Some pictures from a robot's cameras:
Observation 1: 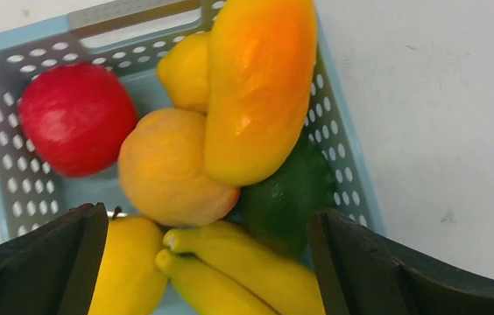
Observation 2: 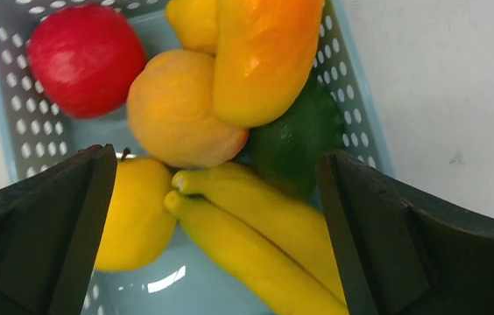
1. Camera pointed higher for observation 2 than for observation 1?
no
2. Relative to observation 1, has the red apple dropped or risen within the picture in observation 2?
risen
